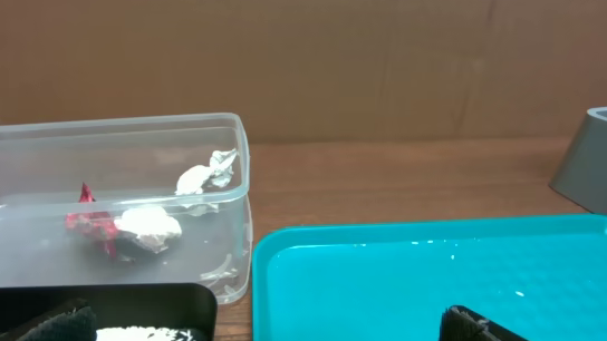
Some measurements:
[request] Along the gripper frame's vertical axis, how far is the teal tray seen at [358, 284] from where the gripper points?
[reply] Down 5.8 inches.
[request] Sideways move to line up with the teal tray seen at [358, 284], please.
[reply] Right 3.2 inches.
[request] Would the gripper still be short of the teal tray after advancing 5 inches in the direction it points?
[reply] Yes.
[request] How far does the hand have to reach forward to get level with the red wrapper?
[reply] ~6.3 inches.
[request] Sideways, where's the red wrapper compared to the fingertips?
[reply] Left 5.2 inches.
